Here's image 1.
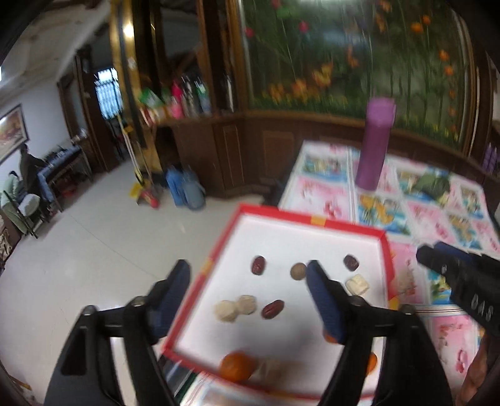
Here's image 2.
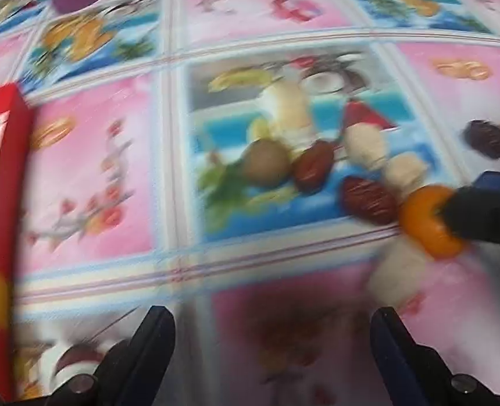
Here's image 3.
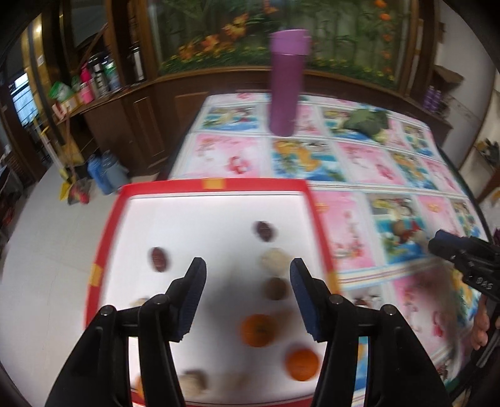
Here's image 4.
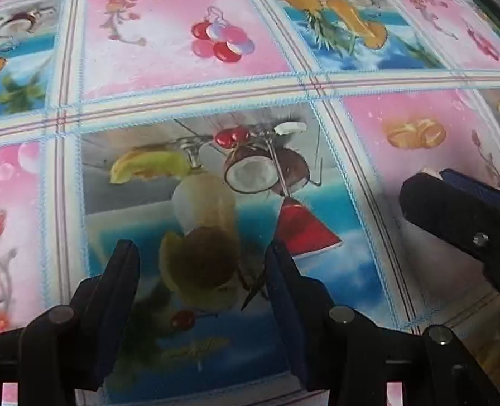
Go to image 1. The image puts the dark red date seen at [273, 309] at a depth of 20 cm.
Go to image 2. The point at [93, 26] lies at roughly 26 cm from the camera.
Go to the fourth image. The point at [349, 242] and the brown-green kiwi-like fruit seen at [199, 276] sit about 7 cm from each other.
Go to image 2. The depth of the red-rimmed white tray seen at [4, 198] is 15 cm.
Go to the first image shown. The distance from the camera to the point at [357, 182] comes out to 41 cm.
